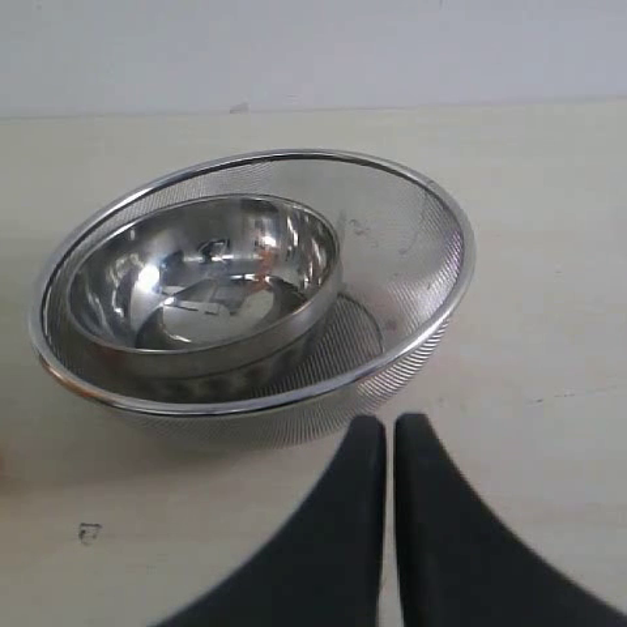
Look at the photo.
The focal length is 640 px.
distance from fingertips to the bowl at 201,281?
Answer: approximately 240 millimeters
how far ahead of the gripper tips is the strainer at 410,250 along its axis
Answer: approximately 233 millimeters
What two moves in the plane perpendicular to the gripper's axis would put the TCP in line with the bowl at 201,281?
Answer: left 98 millimeters, down 42 millimeters
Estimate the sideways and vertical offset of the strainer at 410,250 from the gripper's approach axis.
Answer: right 11 millimeters, down 31 millimeters
